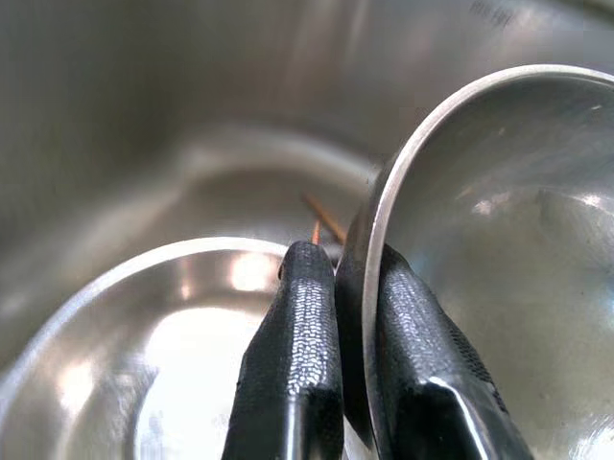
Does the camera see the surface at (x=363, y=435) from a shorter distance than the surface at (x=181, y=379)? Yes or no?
yes
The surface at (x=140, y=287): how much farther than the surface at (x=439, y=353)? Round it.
around 6 inches
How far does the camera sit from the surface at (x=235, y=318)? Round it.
around 9 inches
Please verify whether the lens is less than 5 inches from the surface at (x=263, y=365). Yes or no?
yes
